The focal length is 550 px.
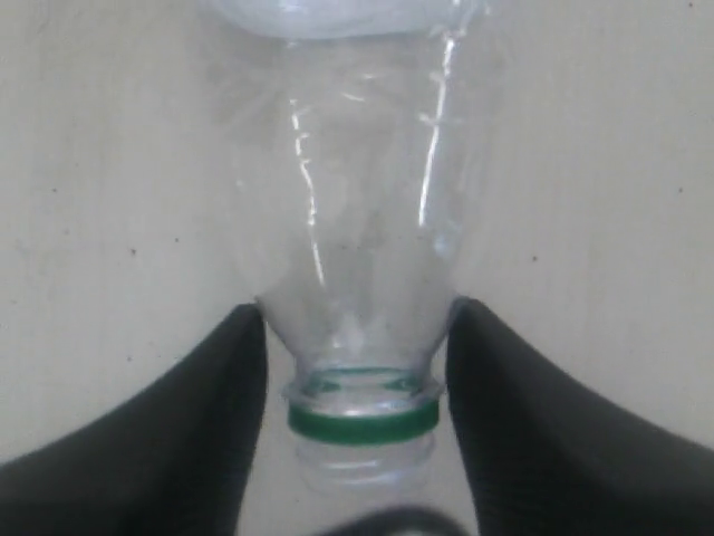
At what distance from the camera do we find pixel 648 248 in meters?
0.135

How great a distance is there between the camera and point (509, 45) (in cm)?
13.7

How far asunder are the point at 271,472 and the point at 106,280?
2.65 inches

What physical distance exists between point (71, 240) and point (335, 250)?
7.3cm

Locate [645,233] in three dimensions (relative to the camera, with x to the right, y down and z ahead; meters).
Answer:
(0.071, -0.002, 0.135)

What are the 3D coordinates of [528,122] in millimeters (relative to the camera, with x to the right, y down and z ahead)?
(43, -30, 137)

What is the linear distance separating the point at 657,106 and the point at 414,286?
2.88 inches

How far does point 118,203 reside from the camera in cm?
14.8

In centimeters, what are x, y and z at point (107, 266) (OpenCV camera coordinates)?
(-6.6, 0.6, 14.8)

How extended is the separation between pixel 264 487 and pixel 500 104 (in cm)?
11.5

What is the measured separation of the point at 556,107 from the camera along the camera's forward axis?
137 mm

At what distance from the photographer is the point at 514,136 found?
138 millimetres

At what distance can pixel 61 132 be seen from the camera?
5.88 inches

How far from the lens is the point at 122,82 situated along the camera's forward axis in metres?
0.148

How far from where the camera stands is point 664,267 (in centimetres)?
13.5

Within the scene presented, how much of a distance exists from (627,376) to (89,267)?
14.1 cm

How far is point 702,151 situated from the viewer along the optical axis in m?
0.134

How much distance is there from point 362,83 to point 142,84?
0.197ft
